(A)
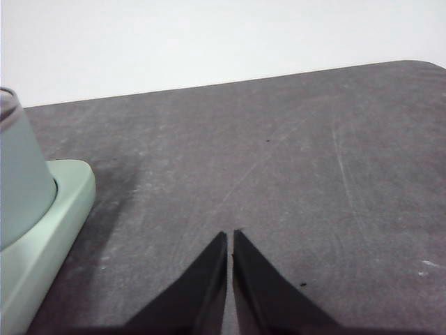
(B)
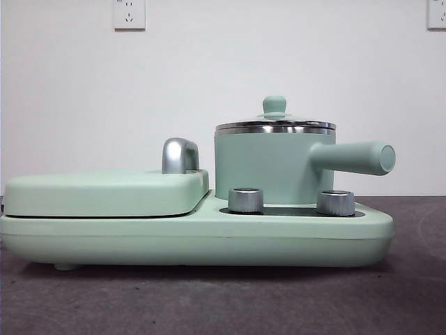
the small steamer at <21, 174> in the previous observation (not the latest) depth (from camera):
25.0 cm.
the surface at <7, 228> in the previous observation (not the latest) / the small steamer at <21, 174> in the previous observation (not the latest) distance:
4.2 cm.
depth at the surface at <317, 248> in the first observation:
28.0 cm.
